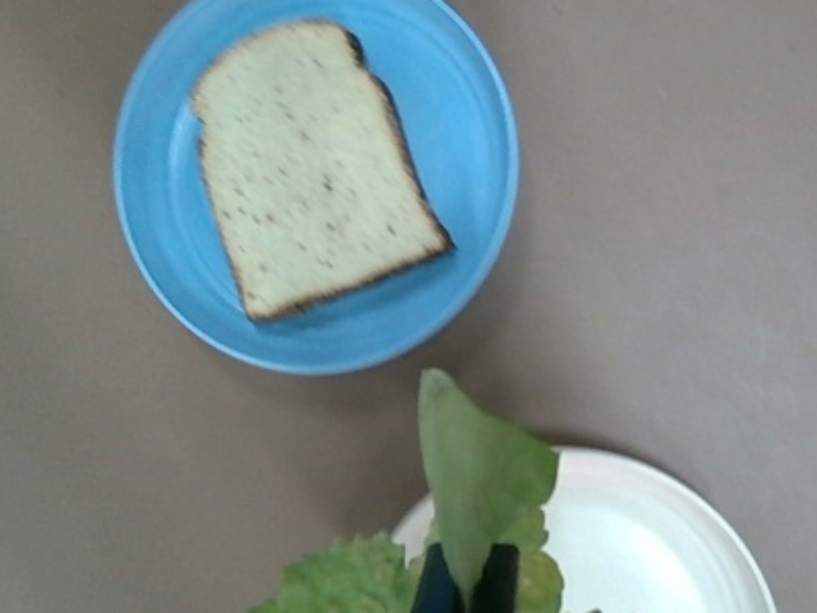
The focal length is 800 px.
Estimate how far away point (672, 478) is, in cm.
36.3
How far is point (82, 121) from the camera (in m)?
0.413
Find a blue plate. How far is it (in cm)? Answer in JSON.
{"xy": [439, 76], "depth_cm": 38.4}
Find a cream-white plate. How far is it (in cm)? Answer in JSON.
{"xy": [635, 540], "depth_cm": 38.0}
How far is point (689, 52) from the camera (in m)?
0.385
